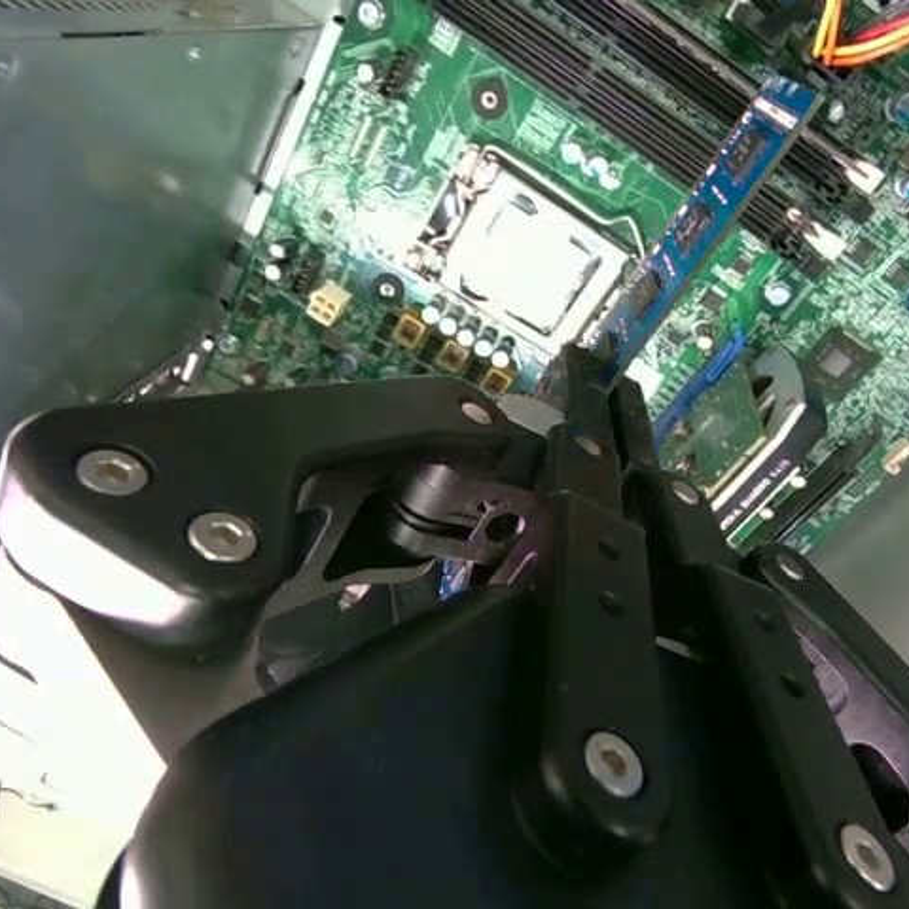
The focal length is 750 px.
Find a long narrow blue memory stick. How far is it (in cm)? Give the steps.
Pixel: (779, 112)
Opposite edges: (606, 361), (799, 84)
Span in the image = sqrt((799 - 606)^2 + (361 - 84)^2) = 338 px
Physical span: about 6.5 cm
Distance = focal length * physical span / span in the image = 750 * 6.5 / 338 = 14.4 cm
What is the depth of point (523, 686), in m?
0.077
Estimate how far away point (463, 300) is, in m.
0.268
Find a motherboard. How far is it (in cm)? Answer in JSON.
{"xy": [497, 152], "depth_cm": 24.0}
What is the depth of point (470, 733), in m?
0.070
